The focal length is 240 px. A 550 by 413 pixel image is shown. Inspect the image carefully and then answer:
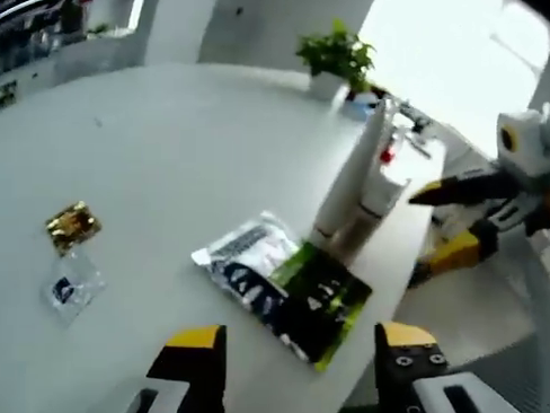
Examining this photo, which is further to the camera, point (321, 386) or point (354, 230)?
point (354, 230)

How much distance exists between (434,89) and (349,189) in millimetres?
2185

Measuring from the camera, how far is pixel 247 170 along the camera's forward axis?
1.191 ft

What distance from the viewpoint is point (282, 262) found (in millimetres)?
243

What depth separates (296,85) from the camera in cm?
108.2

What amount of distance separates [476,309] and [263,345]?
2.00 m

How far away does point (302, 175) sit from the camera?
396mm

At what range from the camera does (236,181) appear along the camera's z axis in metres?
0.34

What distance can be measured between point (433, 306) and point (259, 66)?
2.89m

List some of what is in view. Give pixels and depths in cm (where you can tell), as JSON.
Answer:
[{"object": "white table", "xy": [156, 160], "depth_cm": 32.4}, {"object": "small gold sachet", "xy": [72, 223]}, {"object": "small clear sachet", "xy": [72, 283]}, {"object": "tall white tube", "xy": [351, 177], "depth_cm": 20.4}]

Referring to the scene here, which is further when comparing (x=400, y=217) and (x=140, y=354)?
(x=400, y=217)

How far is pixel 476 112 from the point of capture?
4.671 feet

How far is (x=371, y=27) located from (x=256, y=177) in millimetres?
2318

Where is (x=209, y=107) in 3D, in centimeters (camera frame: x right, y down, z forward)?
(-16.2, -24.0, 53.2)

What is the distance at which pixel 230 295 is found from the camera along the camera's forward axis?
0.667 ft

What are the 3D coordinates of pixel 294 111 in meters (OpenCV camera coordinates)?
(0.056, -0.291, 0.688)

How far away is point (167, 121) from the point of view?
0.43 meters

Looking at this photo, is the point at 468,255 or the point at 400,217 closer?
the point at 468,255
